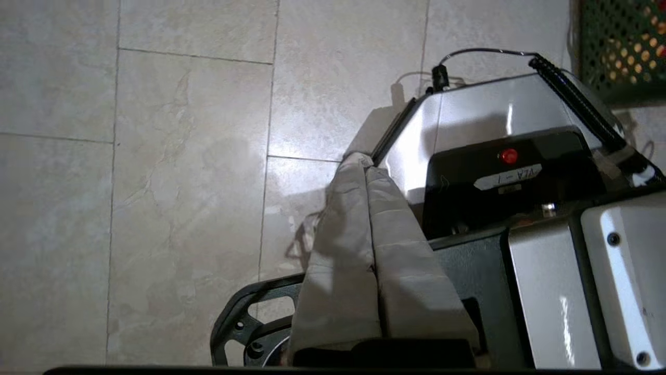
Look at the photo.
distant one of the spot at pixel column 385, row 80, the spot at pixel column 454, row 118 - the spot at pixel column 385, row 80
camera depth of the tiled floor at column 156, row 182 - 794 mm
the spot at pixel column 635, row 219 z-depth - 250 mm
camera proximity the spot at pixel column 474, row 139 vs the spot at pixel column 499, row 246 - the spot at pixel column 499, row 246
